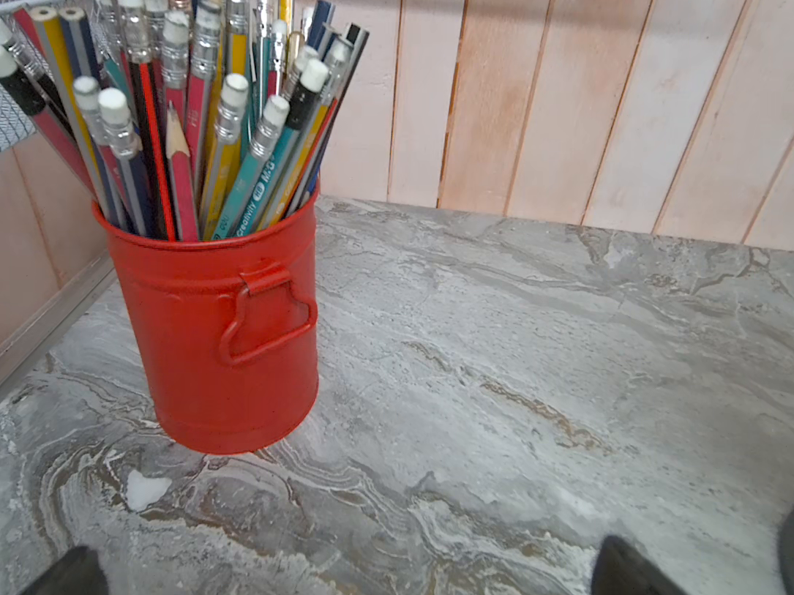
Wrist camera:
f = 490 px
What's the horizontal offset of the red pencil cup from the tool tip in this view (centimetres)? -> Left 4.8 cm
what's the forward distance to the red pencil cup from the fingertips along the gripper's pointing direction
(Unit: centimetres) -> About 10.3 cm
